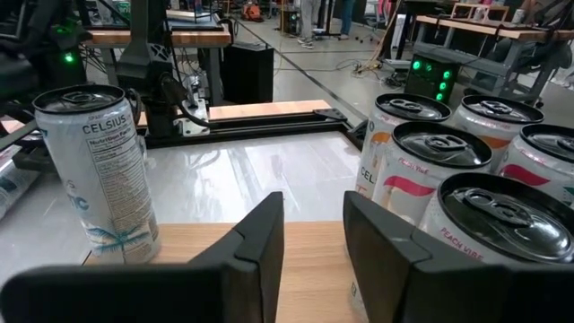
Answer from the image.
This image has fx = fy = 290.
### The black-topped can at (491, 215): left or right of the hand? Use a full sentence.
The side of the gripper that the black-topped can at (491, 215) is on is the right.

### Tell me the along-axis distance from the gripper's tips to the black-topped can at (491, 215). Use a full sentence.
The axial distance from the jaws to the black-topped can at (491, 215) is 0.6 cm.

